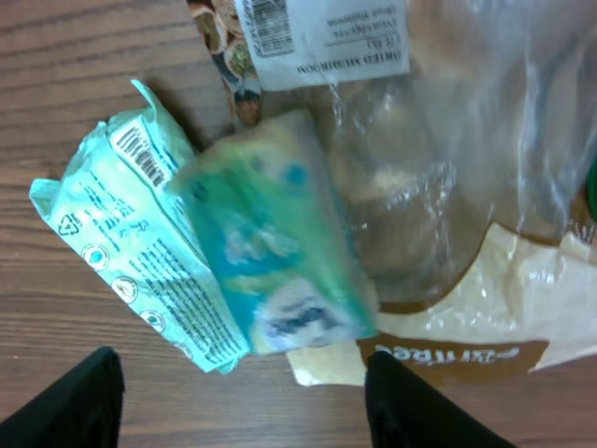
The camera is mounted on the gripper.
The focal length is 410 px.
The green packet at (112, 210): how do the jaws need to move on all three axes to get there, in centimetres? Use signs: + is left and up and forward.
+6.0, +0.5, +8.3
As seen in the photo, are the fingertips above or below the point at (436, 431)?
above
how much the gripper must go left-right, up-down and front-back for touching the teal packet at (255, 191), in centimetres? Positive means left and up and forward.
+0.0, +3.0, +4.1
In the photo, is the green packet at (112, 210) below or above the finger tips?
above
